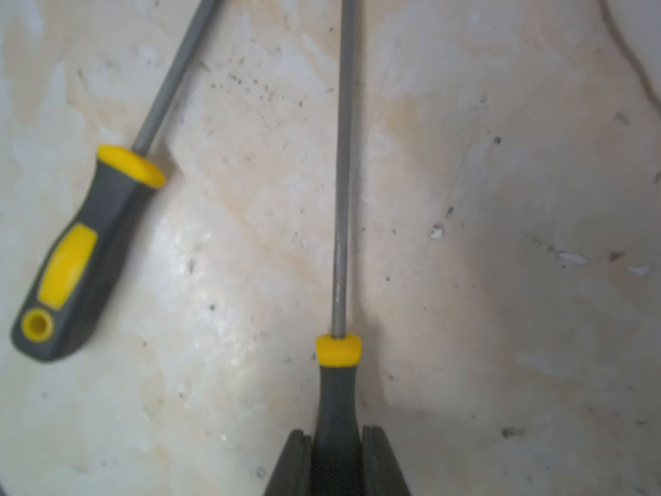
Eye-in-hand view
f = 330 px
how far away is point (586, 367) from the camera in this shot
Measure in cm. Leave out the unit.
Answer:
10.0
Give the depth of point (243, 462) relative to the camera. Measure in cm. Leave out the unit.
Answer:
10.4
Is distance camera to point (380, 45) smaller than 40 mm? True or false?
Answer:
False.
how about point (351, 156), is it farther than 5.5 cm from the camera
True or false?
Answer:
True.
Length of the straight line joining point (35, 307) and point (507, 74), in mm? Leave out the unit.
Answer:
145
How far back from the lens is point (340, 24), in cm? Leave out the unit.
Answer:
9.5
